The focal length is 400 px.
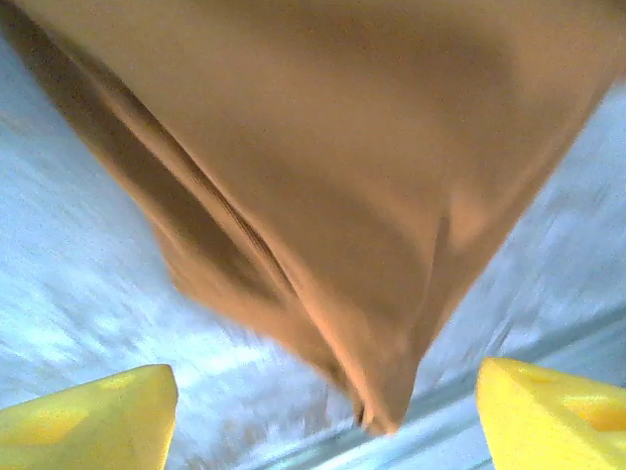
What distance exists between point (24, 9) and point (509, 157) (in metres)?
0.236

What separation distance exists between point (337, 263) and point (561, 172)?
16.5cm

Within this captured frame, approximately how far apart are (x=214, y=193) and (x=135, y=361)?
0.261 feet

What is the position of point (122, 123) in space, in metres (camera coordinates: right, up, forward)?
(-0.077, 0.045, 0.159)

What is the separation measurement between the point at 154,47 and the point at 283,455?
0.194 m

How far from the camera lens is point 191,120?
0.547ft

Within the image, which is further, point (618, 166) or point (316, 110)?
point (618, 166)

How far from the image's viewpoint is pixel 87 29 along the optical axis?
0.153 metres

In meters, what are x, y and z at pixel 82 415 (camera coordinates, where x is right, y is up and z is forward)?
(-0.041, -0.032, 0.070)

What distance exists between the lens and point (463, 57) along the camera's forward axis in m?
0.210

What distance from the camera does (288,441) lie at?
195mm

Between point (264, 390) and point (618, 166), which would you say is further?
point (618, 166)

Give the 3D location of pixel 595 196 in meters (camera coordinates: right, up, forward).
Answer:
(0.189, 0.026, 0.259)

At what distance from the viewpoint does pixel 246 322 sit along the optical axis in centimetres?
18.2

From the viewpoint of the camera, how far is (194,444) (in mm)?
180

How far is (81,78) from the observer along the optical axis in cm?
15.3

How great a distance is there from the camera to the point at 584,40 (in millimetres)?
235

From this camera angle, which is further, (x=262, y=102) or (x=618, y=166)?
(x=618, y=166)

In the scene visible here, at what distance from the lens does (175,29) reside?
0.163 metres

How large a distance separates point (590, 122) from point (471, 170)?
10.9 cm

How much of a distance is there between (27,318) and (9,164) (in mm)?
59
